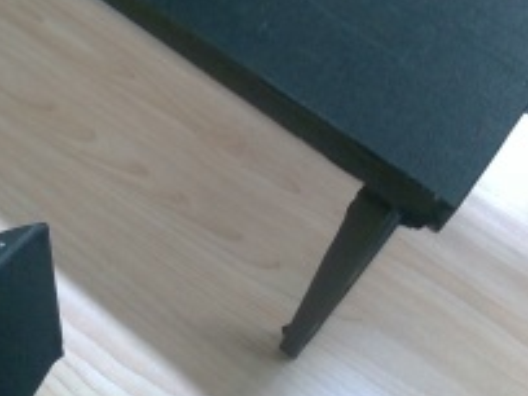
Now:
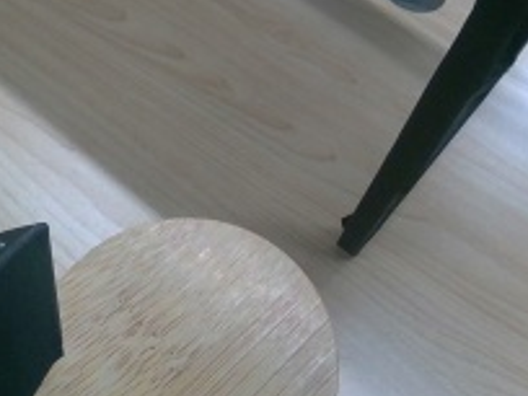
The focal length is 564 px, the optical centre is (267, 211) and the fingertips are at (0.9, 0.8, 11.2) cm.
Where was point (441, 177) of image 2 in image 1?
[374, 279]
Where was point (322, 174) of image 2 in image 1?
[267, 281]
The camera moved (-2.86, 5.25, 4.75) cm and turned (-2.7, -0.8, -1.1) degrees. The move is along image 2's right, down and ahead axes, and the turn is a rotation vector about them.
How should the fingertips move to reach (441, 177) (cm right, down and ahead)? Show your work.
Same point in image 1: (374, 279)
Lens distortion: small
Without the rotation = (374, 279) rotated by (2.7, 0.8, 1.1) degrees = (381, 254)
Disparity in y = 254 − 177 = 77 px
Pixels from centre = 254 − 211 = 43 px
Depth = (focal length × move down − pixels from centre × move ahead) / disparity = (564 × 5.25 − 43 × 4.75) / 77 = (2961 − 204.25) / 77 = 2756.75 / 77 = 35.8 cm
Right of the camera = (x − centre x) × depth / focal length = (441 − 267) × 35.8 / 564 = 11.0 cm
Down from the camera = (y − centre y) × depth / focal length = (177 − 211) × 35.8 / 564 = -2.2 cm
From the fingertips = (right, down, depth) − fingertips = (11.0, -2.2, 35.8) − (0.9, 0.8, 11.2) = (10.1, -3.0, 24.6) cm
Between the fingers? no
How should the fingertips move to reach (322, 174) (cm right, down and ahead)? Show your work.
Same point in image 1: (267, 281)
Lens distortion: small
Without the rotation = (267, 281) rotated by (2.7, 0.8, 1.1) degrees = (274, 254)
Disparity in y = 254 − 174 = 80 px
Pixels from centre = 254 − 211 = 43 px
Depth = (focal length × move down − pixels from centre × move ahead) / disparity = (564 × 5.25 − 43 × 4.75) / 80 = (2961 − 204.25) / 80 = 2756.75 / 80 = 34.5 cm
Right of the camera = (x − centre x) × depth / focal length = (322 − 267) × 34.5 / 564 = 3.4 cm
Down from the camera = (y − centre y) × depth / focal length = (174 − 211) × 34.5 / 564 = -2.3 cm
From the fingertips = (right, down, depth) − fingertips = (3.4, -2.3, 34.5) − (0.9, 0.8, 11.2) = (2.5, -3.1, 23.3) cm
Between the fingers? no
